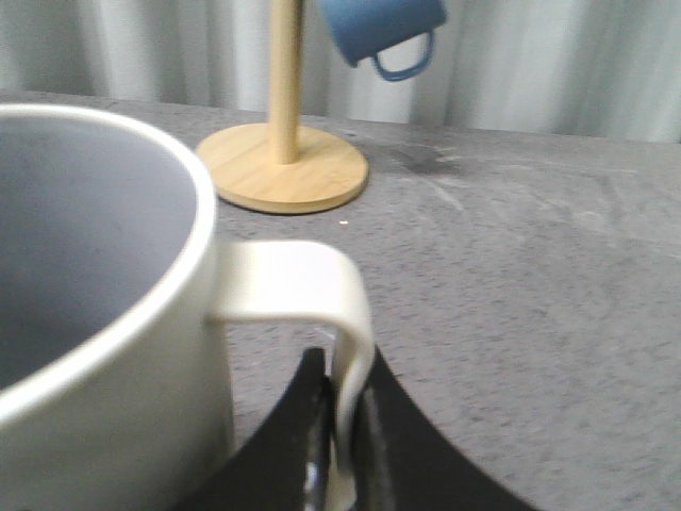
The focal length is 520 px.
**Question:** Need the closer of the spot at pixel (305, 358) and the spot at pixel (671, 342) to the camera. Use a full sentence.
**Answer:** Of the spot at pixel (305, 358) and the spot at pixel (671, 342), nearest the camera position is the spot at pixel (305, 358).

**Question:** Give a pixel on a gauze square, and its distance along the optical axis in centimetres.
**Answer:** No gauze square in view, so I can't say.

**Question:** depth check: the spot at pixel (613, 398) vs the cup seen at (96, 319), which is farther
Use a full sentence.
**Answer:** As for the spot at pixel (613, 398) and the cup seen at (96, 319), the farther away is the spot at pixel (613, 398).

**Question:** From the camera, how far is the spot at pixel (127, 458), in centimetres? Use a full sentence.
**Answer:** From where the picture was taken, the spot at pixel (127, 458) is about 7.4 cm away.

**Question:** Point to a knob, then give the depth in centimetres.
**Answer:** There isn't a knob in this view.

